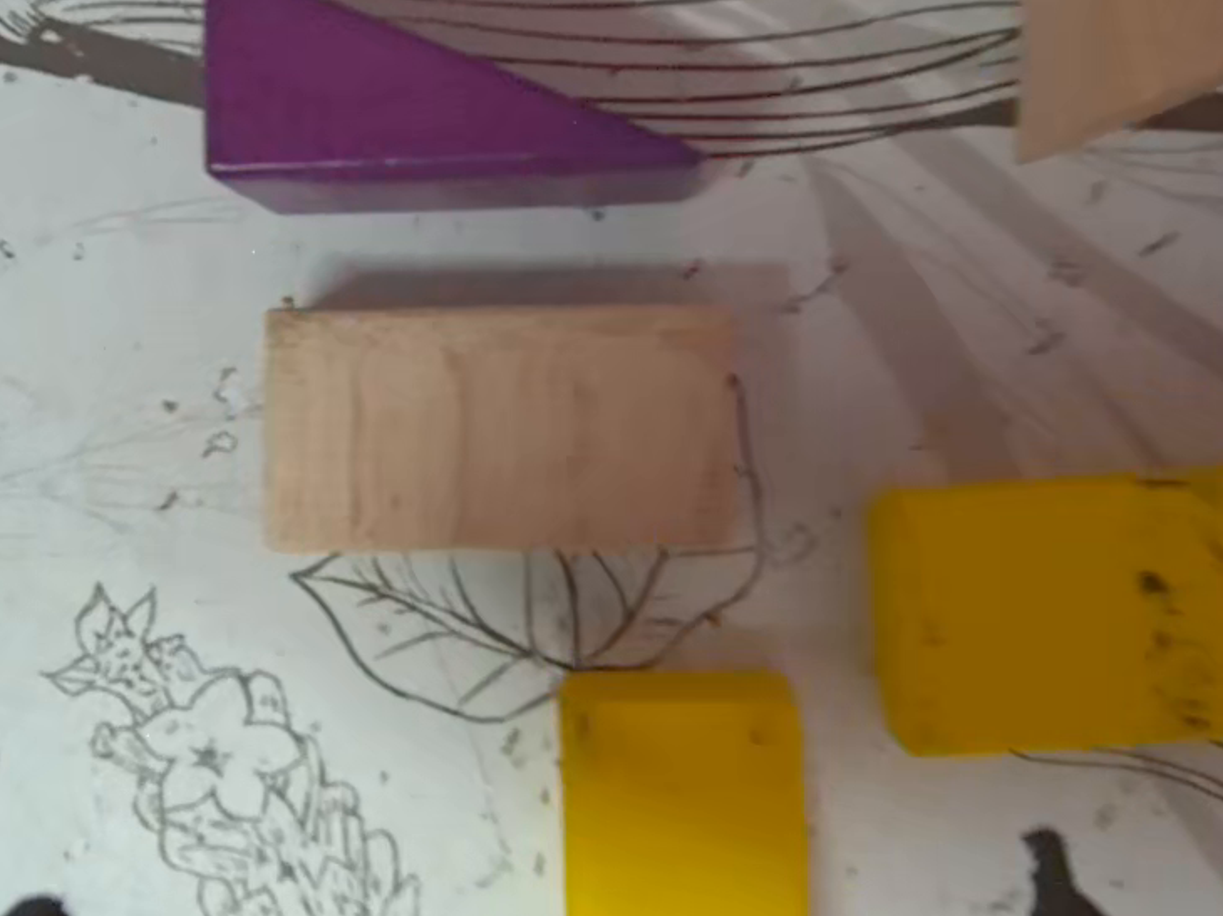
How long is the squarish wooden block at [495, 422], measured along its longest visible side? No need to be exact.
6 centimetres.
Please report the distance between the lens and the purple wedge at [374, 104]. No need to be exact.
13 centimetres.
